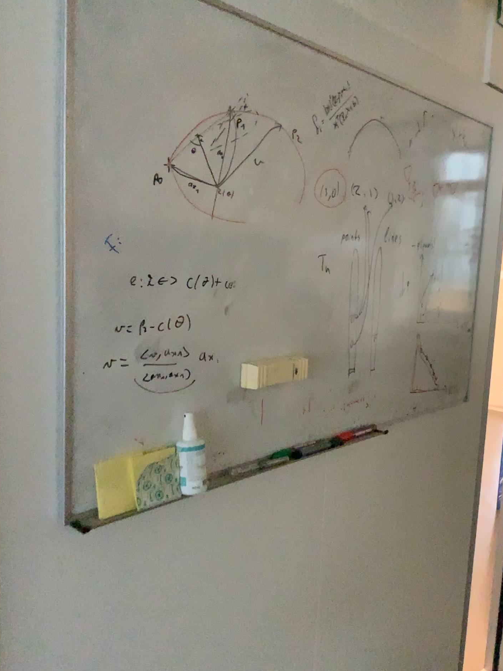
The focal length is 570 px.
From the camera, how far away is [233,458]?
0.99m

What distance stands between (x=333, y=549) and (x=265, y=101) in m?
0.94

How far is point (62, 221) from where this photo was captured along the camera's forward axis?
0.72 meters

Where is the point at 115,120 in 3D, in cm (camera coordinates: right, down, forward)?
(-18, -29, 75)

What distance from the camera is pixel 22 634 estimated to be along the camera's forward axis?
30.3 inches

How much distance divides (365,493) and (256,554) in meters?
0.36

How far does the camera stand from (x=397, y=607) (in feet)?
4.94

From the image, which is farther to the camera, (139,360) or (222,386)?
(222,386)

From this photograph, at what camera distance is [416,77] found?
4.14ft

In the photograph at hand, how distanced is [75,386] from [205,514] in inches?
14.5

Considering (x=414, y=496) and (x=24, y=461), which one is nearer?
(x=24, y=461)

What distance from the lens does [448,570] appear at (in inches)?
66.9

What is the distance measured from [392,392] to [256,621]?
574 millimetres

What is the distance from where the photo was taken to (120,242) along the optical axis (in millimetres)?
782

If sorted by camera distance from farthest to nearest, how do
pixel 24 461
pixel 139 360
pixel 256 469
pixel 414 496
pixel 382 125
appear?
pixel 414 496 → pixel 382 125 → pixel 256 469 → pixel 139 360 → pixel 24 461

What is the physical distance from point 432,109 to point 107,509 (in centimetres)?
111

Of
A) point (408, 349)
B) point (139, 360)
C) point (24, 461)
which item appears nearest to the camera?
point (24, 461)

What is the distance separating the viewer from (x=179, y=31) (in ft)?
2.63

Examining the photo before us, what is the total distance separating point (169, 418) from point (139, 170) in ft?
1.22

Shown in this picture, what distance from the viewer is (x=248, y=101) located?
909 millimetres

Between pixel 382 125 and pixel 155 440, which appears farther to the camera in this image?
pixel 382 125

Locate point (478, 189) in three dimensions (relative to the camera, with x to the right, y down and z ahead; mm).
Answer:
(591, -381, 1475)

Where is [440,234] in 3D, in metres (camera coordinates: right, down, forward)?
(0.47, -0.25, 1.40)
